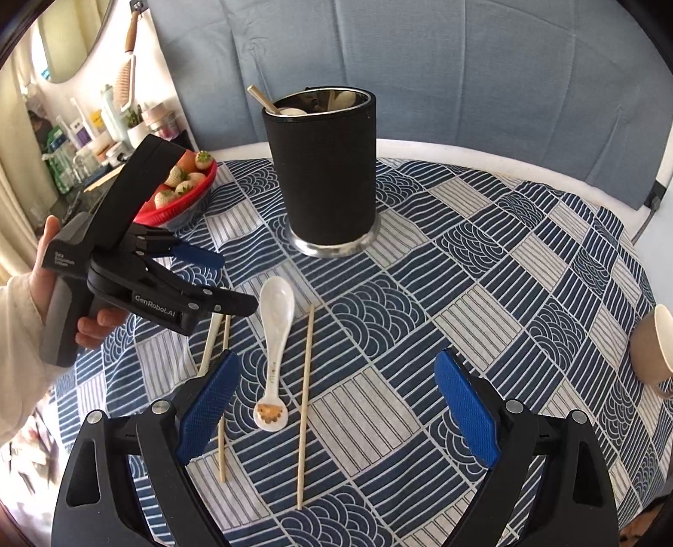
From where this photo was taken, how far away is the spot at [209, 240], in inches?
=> 13.2 inches
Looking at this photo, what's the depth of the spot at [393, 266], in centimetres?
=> 28.2 centimetres
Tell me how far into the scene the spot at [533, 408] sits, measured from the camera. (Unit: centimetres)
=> 17.1 centimetres
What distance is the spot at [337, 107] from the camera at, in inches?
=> 9.7 inches
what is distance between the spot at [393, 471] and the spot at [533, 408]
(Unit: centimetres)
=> 14.3 centimetres
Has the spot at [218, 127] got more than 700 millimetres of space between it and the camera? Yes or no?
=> No
